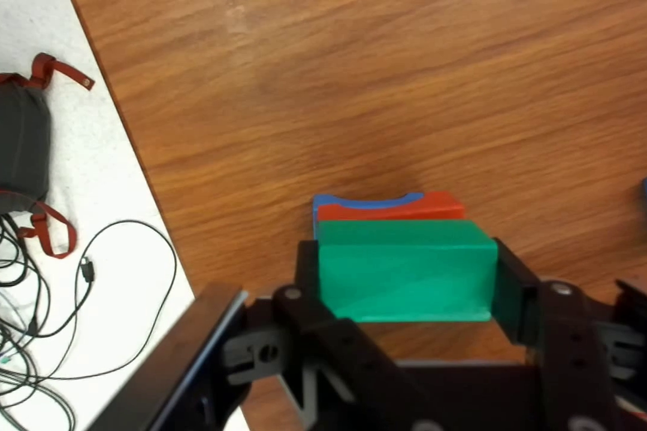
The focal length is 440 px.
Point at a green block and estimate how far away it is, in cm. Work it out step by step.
Location: (407, 268)
Edges: (407, 220), (408, 321)
Size in pixels = √((408 − 407)² + (321 − 220)²) = 101 px
Physical size ≈ 3.6 cm
Distance = focal length × physical size ÷ size in pixels = 440 × 3.6 ÷ 101 = 15.7 cm
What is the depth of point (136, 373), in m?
0.09
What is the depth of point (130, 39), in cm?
21.2
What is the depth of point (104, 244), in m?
0.97
